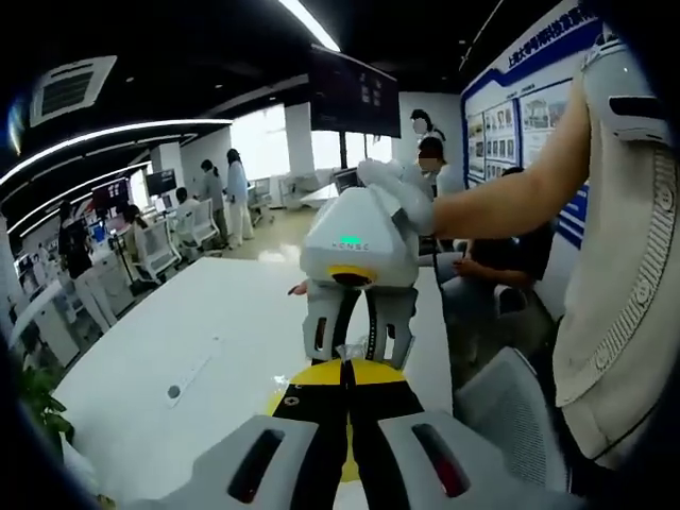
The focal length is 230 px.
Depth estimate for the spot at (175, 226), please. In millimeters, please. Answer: Roughly 2492 millimeters.
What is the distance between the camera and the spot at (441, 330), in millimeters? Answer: Roughly 514 millimeters.
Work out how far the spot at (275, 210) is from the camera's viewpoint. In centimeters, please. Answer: Roughly 520.0 centimeters.
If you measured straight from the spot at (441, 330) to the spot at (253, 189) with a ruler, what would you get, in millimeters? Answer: Roughly 4963 millimeters.
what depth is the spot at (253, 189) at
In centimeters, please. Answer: Roughly 460.1 centimeters.
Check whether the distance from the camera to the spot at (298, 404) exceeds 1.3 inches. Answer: Yes.
